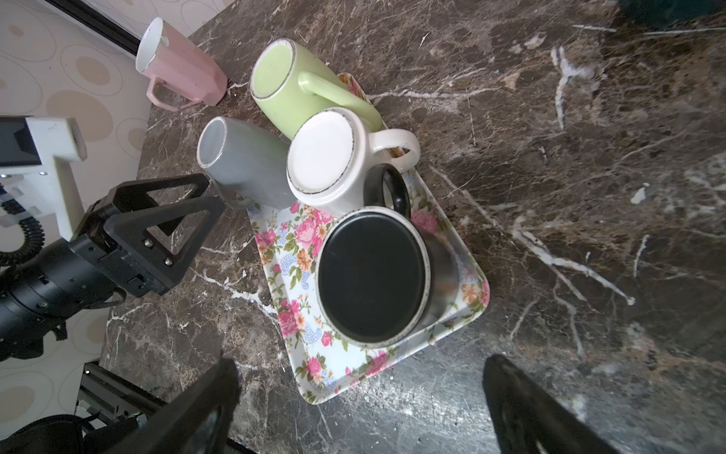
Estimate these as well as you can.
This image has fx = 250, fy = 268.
Scanning upward from the bottom edge of the image, which of the black mug at 387,279 or the grey mug at 240,153 do you hit first?
a: the grey mug
b: the black mug

b: the black mug

After exchanging the positions of the grey mug at 240,153 and the black mug at 387,279, would the camera see the black mug at 387,279 as the more distant of the two?
a: yes
b: no

a: yes

Suppose the grey mug at 240,153 gets nudged to the left in the picture; would it end up more centred?
a: yes
b: no

b: no

If the camera had to face away from the grey mug at 240,153, which way would it rotate, right or left?
a: left
b: right

b: right

Would the black mug at 387,279 need a longer hook than the grey mug at 240,153 to pull it in to the camera?
a: yes
b: no

b: no

